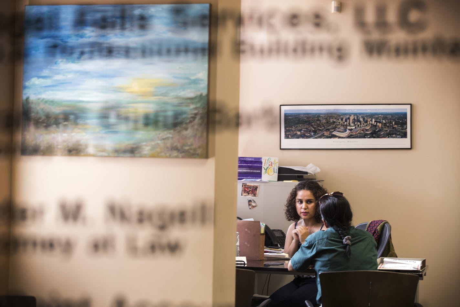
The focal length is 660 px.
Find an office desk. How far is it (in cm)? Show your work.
Location: (283, 269)
Opposite edges: (236, 265), (422, 279)
Apparent size = √((422 − 236)² + (279 − 265)²) = 187 px
Real size ≈ 122.0 cm
Depth = focal length × real size / apparent size = 660 × 122.0 / 187 = 430.6 cm
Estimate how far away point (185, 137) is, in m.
2.192
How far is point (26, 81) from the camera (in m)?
2.206
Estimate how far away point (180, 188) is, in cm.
221.0
